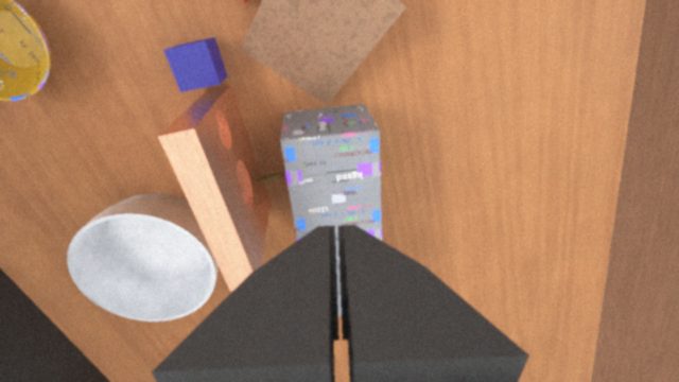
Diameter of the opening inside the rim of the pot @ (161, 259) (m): 0.123 metres
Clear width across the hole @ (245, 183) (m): 0.039 metres
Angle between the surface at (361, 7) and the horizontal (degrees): 27 degrees
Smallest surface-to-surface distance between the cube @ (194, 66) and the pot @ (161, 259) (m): 0.108 metres
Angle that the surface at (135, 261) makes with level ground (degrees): 0 degrees
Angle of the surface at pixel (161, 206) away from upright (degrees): 7 degrees
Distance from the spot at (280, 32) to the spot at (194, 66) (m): 0.072 metres
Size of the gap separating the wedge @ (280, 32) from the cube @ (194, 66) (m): 0.017 metres
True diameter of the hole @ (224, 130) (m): 0.030 metres
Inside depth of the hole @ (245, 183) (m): 0.004 metres
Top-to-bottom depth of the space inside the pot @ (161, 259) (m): 0.049 metres
